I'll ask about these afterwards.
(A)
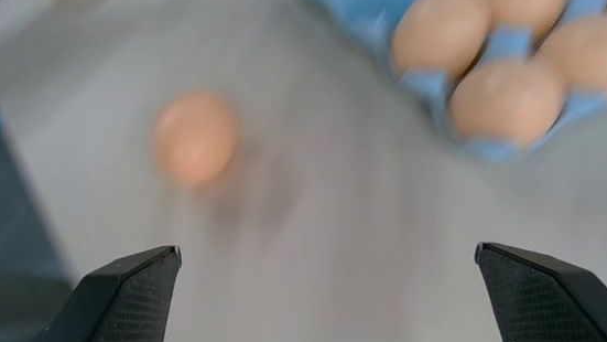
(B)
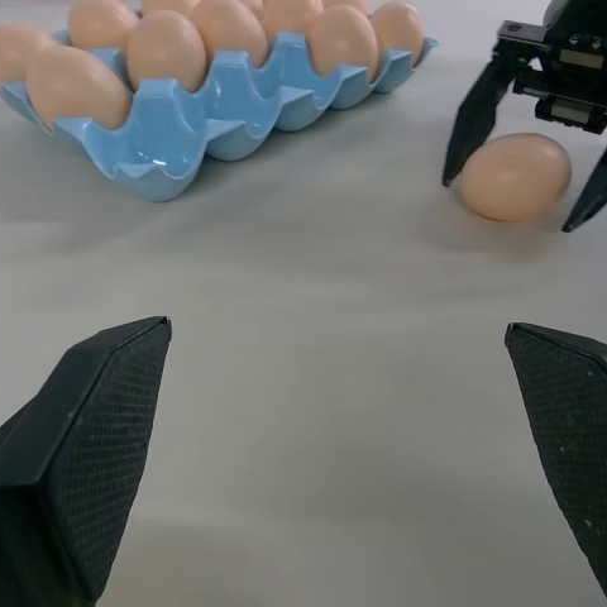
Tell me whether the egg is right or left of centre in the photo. right
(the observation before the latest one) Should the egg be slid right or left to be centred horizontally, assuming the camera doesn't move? left
